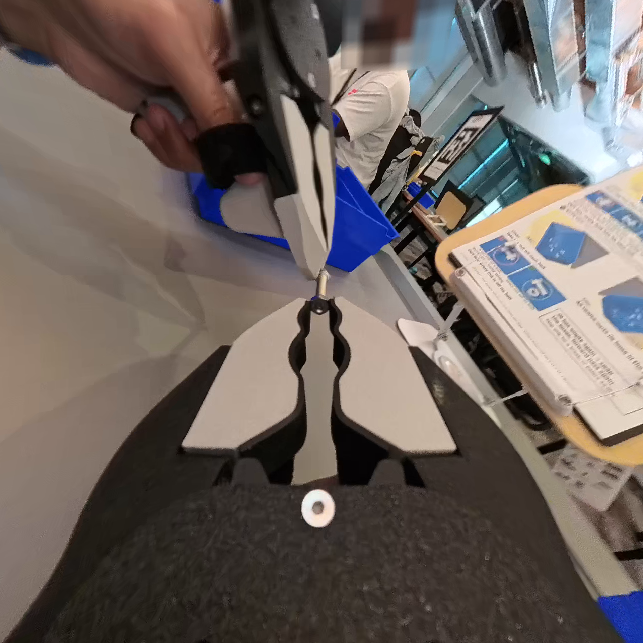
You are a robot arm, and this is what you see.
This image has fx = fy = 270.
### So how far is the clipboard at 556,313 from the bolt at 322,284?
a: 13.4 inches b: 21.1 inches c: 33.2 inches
a: 13.4 inches

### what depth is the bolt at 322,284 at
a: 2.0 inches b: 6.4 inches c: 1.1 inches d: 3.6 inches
b: 6.4 inches

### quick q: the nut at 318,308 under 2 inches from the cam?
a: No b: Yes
a: No

